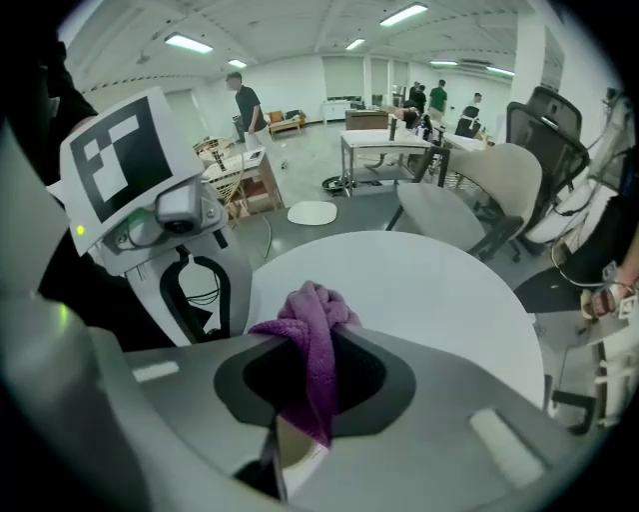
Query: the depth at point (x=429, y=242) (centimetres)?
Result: I'd say 19.6 centimetres.
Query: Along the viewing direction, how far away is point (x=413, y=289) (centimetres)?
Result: 16.3 centimetres from the camera.
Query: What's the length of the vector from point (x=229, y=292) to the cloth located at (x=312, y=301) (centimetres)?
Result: About 6.8 centimetres.
